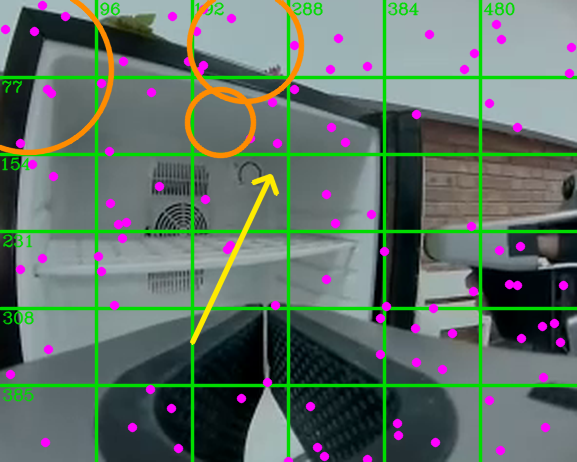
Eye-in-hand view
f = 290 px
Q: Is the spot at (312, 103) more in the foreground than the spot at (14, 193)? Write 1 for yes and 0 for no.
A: 0
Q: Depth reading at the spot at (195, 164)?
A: 16.7 inches
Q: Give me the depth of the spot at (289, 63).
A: 30.5 inches
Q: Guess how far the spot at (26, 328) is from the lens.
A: 5.9 inches
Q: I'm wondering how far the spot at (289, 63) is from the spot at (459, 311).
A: 45.0 inches
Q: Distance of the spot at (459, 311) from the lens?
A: 45.1 inches
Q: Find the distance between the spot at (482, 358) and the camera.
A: 3.0 inches
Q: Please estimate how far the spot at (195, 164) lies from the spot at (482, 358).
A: 16.6 inches
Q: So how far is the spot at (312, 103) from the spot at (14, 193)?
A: 10.6 inches
